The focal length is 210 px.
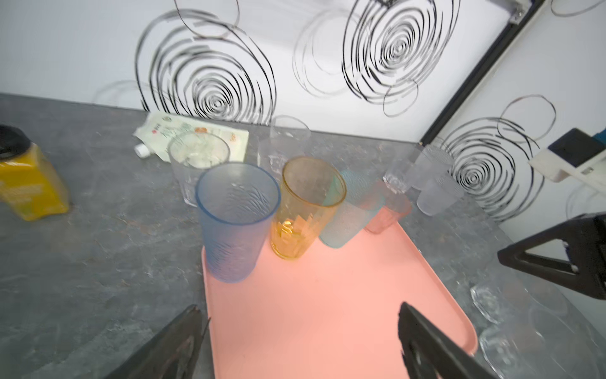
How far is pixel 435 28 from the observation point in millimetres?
567

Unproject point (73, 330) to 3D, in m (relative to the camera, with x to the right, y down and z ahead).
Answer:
(-0.236, 0.133, 0.219)

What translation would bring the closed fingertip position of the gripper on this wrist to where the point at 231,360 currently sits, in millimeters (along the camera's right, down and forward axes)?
(-78, 124, 143)

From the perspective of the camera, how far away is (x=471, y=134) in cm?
70.8

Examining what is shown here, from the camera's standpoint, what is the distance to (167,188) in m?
0.363

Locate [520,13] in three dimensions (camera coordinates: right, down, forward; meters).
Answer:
(0.598, -0.456, 0.580)

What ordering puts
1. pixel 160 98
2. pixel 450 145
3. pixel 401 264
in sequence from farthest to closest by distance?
pixel 450 145
pixel 160 98
pixel 401 264

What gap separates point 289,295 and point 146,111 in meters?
0.480

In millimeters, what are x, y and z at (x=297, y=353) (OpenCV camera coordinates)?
(-5, 184, 260)

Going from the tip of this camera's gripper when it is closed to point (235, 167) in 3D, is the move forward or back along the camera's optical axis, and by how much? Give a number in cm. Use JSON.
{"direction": "forward", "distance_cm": 14.6}

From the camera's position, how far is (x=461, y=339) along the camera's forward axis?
1.096ft

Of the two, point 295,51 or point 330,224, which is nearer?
point 330,224

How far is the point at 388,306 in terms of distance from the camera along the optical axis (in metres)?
0.334

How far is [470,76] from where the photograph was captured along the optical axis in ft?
2.264

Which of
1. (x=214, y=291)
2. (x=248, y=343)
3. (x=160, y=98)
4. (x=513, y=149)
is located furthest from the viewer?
(x=513, y=149)

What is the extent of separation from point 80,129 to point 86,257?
26.2cm

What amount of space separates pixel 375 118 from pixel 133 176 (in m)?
0.674

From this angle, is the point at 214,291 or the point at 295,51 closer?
the point at 214,291

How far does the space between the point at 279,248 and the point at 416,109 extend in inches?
27.30

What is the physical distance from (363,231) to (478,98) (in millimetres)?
640

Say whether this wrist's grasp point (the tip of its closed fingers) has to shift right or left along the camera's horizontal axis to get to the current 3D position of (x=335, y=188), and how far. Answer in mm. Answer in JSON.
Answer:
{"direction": "right", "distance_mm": 46}

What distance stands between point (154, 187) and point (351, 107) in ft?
1.841

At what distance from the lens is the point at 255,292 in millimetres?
291

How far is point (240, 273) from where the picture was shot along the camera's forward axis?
273mm

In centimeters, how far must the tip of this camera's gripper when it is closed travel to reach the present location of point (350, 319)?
25.2

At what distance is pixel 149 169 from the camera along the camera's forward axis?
376 mm
